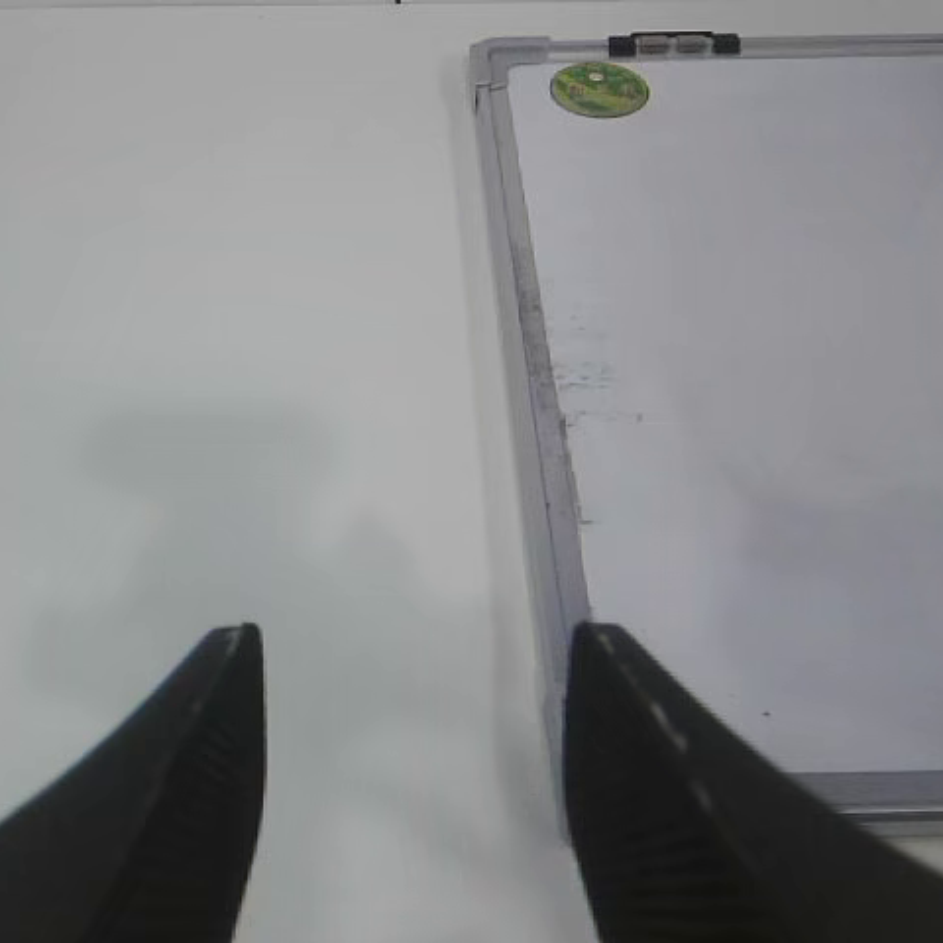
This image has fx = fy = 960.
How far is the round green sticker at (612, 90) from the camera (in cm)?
52.9
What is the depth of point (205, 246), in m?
0.47
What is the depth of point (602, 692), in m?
0.10
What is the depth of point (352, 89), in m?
0.56
